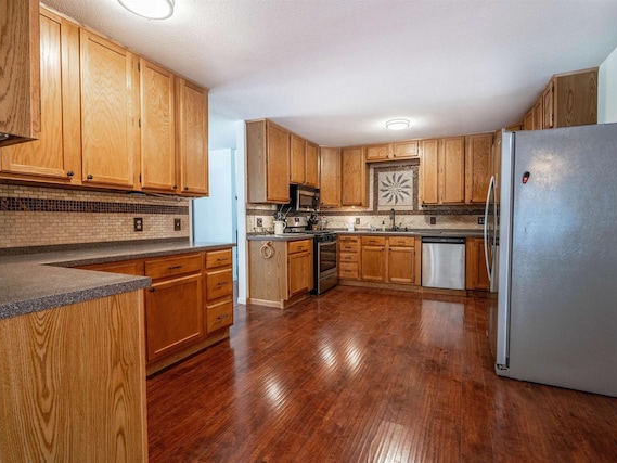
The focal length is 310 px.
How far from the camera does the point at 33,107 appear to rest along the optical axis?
0.83 metres

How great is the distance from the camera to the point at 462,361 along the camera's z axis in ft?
7.79

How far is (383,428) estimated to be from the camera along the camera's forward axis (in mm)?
1621

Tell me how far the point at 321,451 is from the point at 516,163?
208 centimetres

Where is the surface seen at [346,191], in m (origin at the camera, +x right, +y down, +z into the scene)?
(0.68, -0.71, 5.47)

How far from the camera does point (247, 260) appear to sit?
13.3ft

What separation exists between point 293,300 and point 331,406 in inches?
89.8

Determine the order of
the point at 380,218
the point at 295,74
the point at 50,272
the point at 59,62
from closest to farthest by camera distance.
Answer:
1. the point at 50,272
2. the point at 59,62
3. the point at 295,74
4. the point at 380,218

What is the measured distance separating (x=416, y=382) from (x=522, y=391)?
2.13ft

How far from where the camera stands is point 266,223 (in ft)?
14.8

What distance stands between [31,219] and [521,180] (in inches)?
127

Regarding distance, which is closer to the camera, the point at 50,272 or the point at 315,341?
the point at 50,272

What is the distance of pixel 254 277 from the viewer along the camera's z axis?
405 centimetres

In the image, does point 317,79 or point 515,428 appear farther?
point 317,79

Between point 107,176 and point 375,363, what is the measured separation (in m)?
2.40

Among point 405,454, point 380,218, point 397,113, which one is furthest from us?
point 380,218

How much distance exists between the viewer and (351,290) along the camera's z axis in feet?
16.0

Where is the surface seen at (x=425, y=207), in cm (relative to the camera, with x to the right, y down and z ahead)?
(200, -41, 520)

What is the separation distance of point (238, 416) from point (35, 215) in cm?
183

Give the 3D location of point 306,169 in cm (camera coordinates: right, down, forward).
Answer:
(-3, -99, 496)

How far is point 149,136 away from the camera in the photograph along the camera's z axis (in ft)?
8.24

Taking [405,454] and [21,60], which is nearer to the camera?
[21,60]

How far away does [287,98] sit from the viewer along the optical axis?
3308 millimetres
